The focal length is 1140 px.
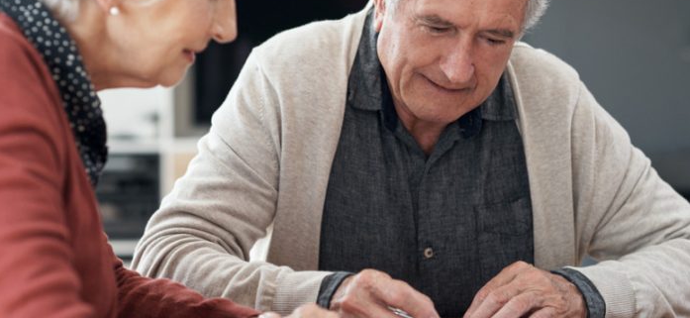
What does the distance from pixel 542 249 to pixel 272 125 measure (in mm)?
457

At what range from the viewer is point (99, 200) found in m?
4.61

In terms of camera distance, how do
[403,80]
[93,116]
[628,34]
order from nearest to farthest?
[93,116]
[403,80]
[628,34]

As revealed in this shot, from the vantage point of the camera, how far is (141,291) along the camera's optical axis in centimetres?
131

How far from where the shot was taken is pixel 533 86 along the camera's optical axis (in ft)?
5.92

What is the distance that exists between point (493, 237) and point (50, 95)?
3.04ft

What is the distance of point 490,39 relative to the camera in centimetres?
161

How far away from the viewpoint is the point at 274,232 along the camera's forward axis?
1.71m

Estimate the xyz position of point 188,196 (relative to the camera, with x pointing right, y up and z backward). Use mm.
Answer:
(-222, -53, -1618)

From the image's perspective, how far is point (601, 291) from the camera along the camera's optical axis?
1478 millimetres

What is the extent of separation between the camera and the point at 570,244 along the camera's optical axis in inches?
69.3

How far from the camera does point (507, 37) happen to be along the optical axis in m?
1.61

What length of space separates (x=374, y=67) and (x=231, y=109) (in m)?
0.23

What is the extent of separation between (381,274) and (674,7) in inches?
154

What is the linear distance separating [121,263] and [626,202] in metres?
0.80

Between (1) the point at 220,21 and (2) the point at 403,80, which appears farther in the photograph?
(2) the point at 403,80

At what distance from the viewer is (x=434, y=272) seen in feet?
5.65

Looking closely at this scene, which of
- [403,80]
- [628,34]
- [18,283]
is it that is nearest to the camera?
[18,283]

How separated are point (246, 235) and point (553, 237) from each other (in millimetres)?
476

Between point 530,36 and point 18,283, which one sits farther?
point 530,36

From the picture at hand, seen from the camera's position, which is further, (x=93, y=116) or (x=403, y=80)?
(x=403, y=80)

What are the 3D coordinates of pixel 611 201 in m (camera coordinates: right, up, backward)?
(0.41, -0.07, -1.76)

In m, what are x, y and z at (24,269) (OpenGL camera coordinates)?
(-0.24, -0.08, -0.84)
